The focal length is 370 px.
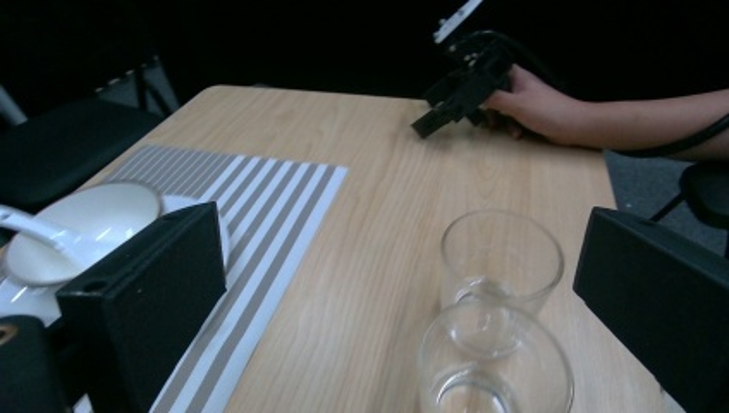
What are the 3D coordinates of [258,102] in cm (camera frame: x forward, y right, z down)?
(58.9, -16.8, -16.5)

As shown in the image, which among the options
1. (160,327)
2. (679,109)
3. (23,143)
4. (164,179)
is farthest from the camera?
(23,143)

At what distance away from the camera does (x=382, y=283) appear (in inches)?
12.76

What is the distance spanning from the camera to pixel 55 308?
1.003 feet

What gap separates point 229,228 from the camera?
0.388 m

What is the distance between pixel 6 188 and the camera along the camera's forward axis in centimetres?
79.9

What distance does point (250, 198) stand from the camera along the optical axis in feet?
1.378

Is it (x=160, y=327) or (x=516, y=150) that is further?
(x=516, y=150)

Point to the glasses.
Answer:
(502,267)

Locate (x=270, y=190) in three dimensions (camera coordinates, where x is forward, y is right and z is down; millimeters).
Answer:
(427, -107, -19)

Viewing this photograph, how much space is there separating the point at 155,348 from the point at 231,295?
27.7cm

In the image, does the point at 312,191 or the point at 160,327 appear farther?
the point at 312,191

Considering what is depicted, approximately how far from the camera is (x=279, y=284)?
0.331 m

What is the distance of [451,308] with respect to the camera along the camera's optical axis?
210 mm

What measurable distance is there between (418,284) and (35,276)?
0.983 ft

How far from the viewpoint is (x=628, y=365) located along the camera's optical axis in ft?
0.848

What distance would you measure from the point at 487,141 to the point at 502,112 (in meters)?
0.043

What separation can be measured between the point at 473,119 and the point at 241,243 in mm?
302
